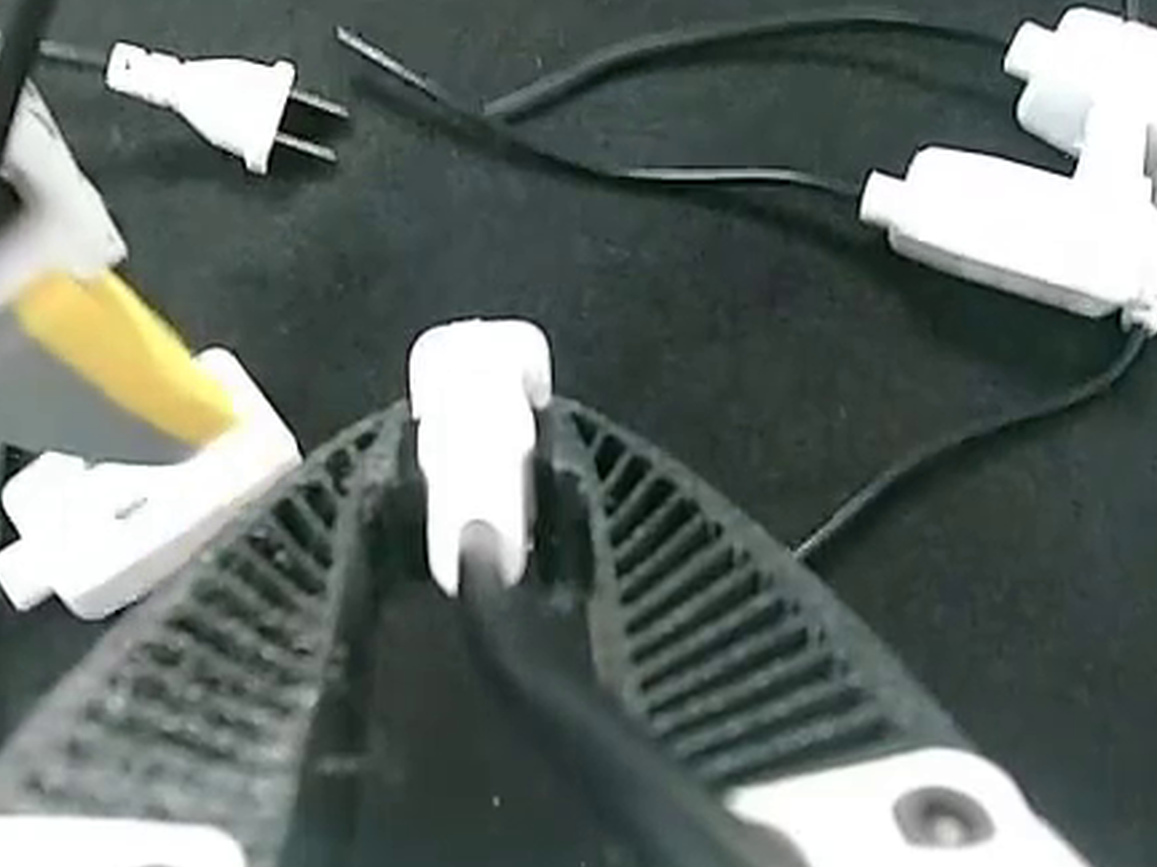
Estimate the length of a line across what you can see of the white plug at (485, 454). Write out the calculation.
Real size ≈ 1.2 cm
Endpoints: (418, 460), (535, 451)
Size in pixels = √((535 − 418)² + (460 − 451)²) = 117 px
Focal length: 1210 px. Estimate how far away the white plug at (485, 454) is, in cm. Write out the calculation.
Depth = focal length × real size / size in pixels = 1210 × 1.2 / 117 = 12.4 cm
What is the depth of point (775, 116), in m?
0.286
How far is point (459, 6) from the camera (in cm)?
30.1
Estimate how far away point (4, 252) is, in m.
0.145
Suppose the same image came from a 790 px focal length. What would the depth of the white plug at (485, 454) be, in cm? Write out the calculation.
Depth = focal length × real size / size in pixels = 790 × 1.2 / 117 = 8.1 cm
